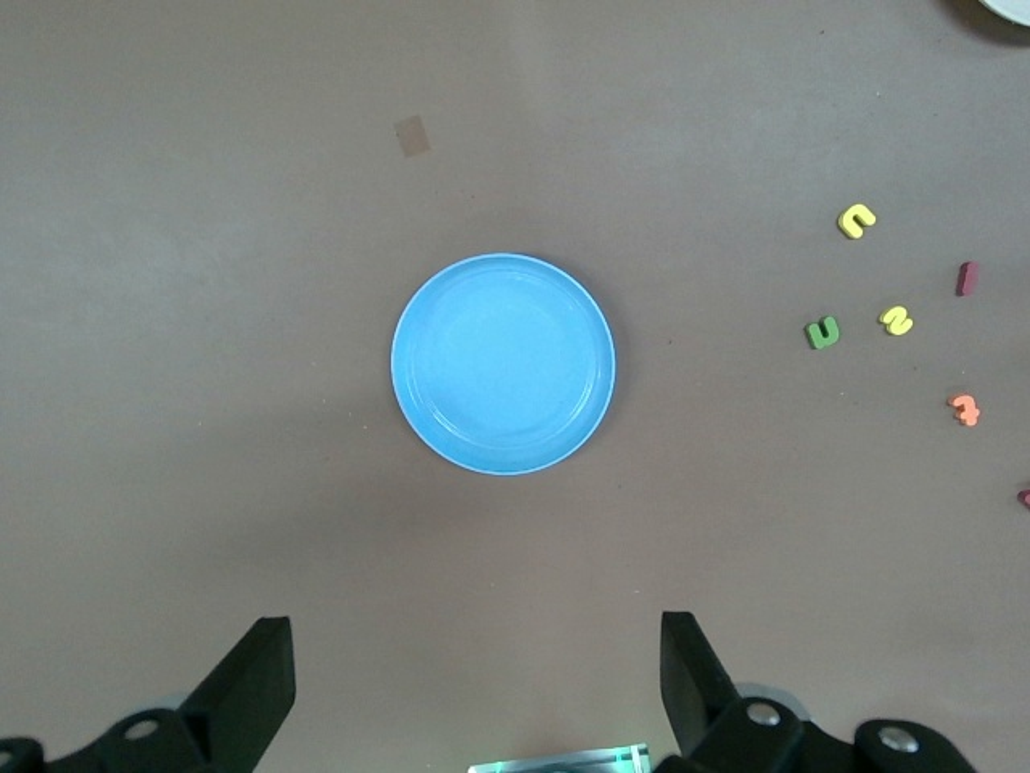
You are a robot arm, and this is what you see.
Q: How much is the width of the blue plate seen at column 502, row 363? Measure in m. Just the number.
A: 0.197
